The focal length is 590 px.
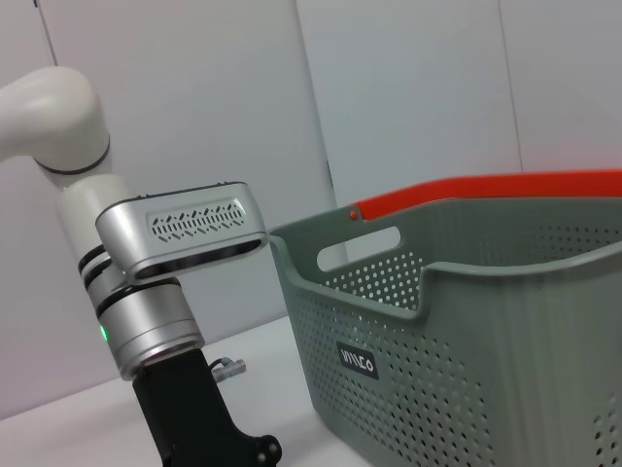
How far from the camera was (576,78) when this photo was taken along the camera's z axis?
0.562 meters

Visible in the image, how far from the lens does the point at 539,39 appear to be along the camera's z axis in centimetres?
58.6

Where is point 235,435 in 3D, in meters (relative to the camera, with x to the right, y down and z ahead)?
(-0.061, 0.149, 0.441)

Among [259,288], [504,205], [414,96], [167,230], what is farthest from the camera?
[259,288]

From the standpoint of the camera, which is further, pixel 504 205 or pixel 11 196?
pixel 11 196

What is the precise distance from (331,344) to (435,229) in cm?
25.3

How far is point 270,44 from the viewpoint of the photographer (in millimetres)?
913

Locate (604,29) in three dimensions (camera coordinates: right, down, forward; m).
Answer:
(0.253, -0.182, 0.525)

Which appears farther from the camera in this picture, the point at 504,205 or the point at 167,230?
the point at 504,205

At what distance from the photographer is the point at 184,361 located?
441 mm

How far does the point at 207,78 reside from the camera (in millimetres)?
878

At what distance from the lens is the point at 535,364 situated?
1.047ft

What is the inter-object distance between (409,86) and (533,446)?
1.729ft

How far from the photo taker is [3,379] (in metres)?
0.802

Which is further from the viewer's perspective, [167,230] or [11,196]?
[11,196]

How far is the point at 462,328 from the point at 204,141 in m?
0.628

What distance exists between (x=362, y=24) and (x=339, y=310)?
482mm

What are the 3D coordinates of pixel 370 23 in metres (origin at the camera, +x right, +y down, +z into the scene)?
(0.071, -0.282, 0.788)

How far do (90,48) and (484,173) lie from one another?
54.9 centimetres

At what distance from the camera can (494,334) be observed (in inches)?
12.91

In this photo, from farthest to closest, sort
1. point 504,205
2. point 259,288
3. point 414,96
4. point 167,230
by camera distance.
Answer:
point 259,288 > point 414,96 > point 504,205 > point 167,230

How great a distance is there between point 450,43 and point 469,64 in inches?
1.47

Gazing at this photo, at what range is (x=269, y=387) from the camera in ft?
2.342
